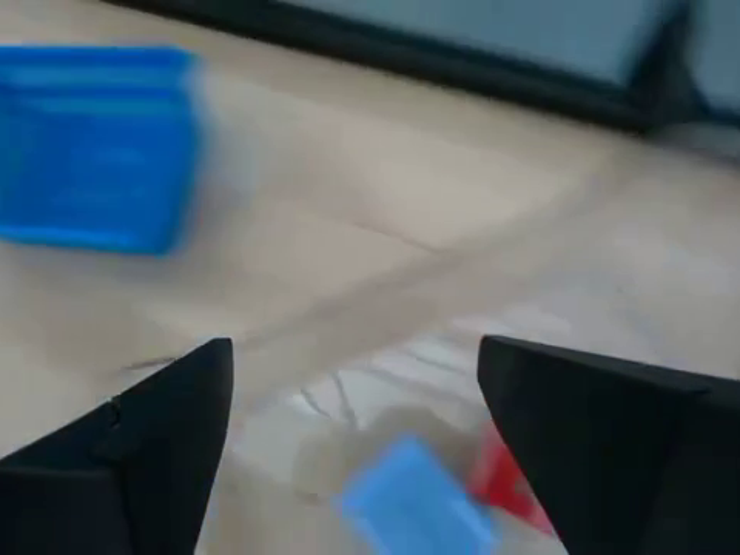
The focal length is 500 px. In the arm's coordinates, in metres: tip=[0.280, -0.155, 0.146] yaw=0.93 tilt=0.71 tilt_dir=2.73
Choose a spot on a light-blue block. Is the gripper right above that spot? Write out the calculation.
Light-blue block: pixel (412, 497)
Where the gripper would land: (395, 412)
Offset right in the picture: about 0.007 m
Offset up in the picture: about -0.038 m
Picture right, in the arm's axes = (cos(yaw), sin(yaw)) = (cos(0.93), sin(0.93)) = (0.598, 0.802)
Picture up, in the arm's axes = (-sin(yaw), cos(yaw)) = (-0.802, 0.598)
Move = offset right * picture right + offset up * picture up = 0.007 * (0.598, 0.802) + (-0.038) * (-0.802, 0.598) = (0.035, -0.017) m
Goal = tip + move = (0.280, -0.155) + (0.035, -0.017) = (0.315, -0.172) m
Distance to move = sqrt(0.035^2 + (-0.017)^2) = 0.039 m
Lined up (within 0.02 m)? 0.039 >= 0.02, so no
